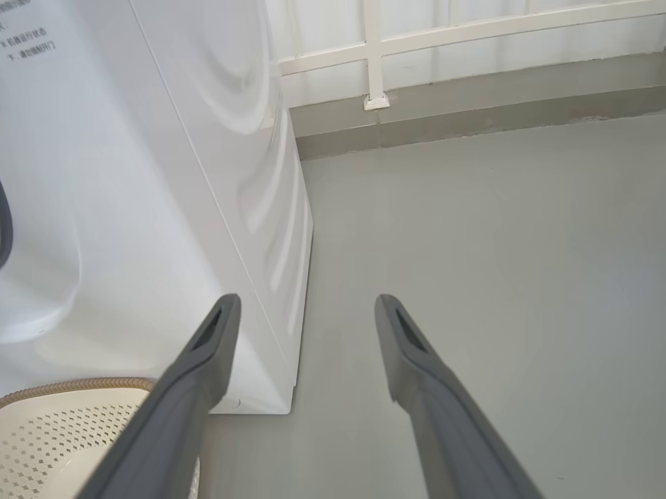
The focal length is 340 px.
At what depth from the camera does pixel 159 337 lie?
1.091 feet

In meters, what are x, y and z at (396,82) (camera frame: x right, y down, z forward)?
(0.202, -0.540, 1.179)

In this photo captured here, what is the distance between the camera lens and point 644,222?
67.8 cm

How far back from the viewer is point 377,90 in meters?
1.109

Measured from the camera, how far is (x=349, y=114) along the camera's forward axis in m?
1.120

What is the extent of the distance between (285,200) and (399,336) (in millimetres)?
479

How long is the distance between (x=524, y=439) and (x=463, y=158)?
728mm

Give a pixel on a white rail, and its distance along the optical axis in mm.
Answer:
[374,55], 1051 mm

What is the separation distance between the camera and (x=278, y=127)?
1.813ft

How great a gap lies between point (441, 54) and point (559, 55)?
34.3cm

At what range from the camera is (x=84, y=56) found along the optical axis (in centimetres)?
16.7

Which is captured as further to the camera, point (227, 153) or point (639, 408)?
point (639, 408)

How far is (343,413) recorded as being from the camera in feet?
1.556

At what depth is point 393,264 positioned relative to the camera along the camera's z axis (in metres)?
0.694

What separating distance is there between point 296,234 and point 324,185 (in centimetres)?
39.9

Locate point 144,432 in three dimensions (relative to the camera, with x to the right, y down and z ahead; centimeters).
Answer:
(-3.6, 3.5, 5.9)

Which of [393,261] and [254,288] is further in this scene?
[393,261]

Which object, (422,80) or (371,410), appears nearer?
(371,410)
